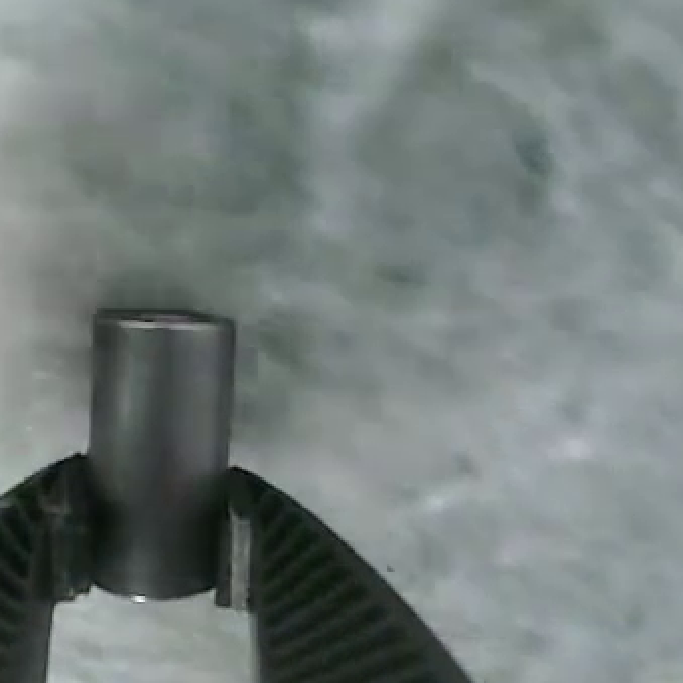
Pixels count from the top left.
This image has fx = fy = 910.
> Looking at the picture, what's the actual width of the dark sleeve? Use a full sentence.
The width of the dark sleeve is 18 mm.
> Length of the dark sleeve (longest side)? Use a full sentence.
The maximum extent of the dark sleeve is roughly 36 mm.
